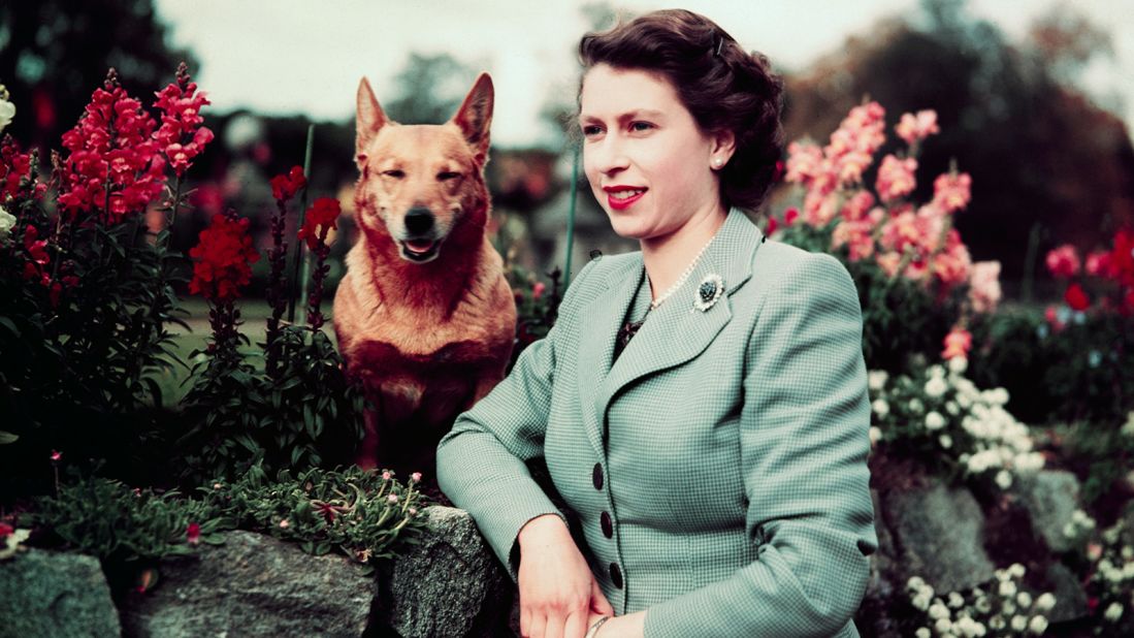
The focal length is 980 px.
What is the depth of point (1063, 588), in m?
5.320
